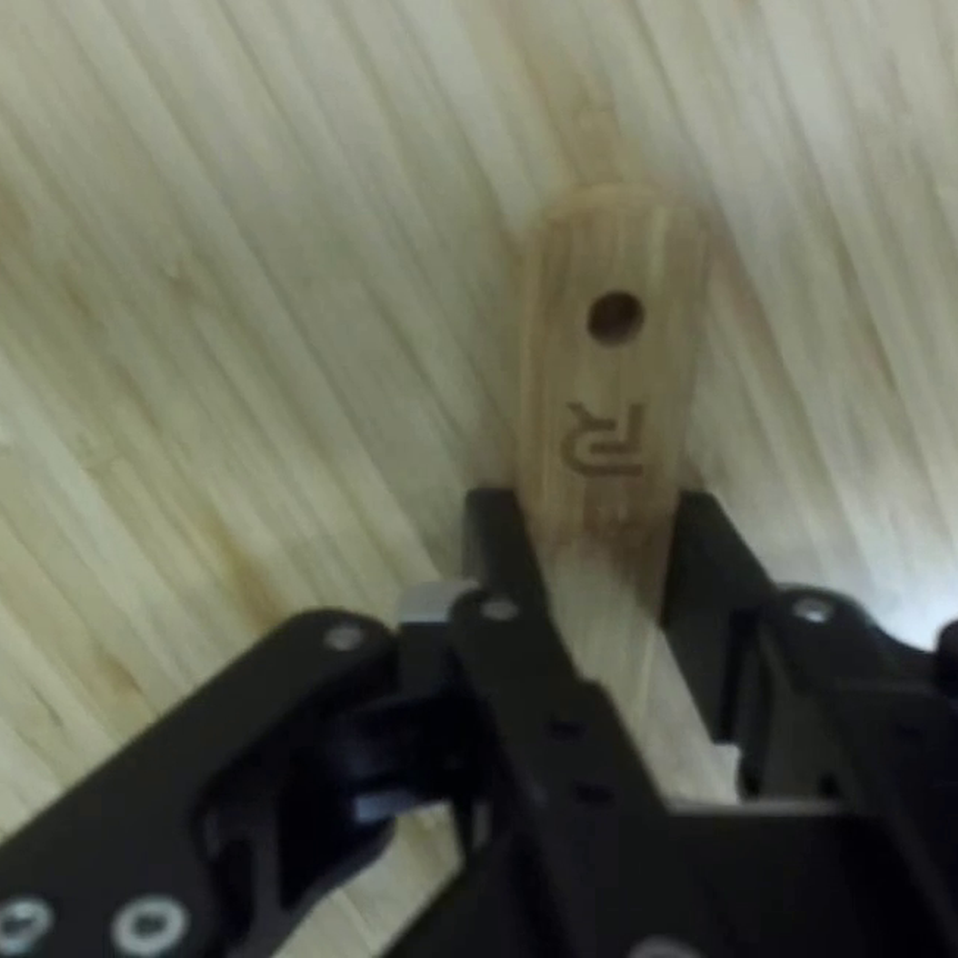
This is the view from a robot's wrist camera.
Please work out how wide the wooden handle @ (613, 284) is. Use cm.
~2.4 cm
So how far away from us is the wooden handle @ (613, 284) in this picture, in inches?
~5.8 in
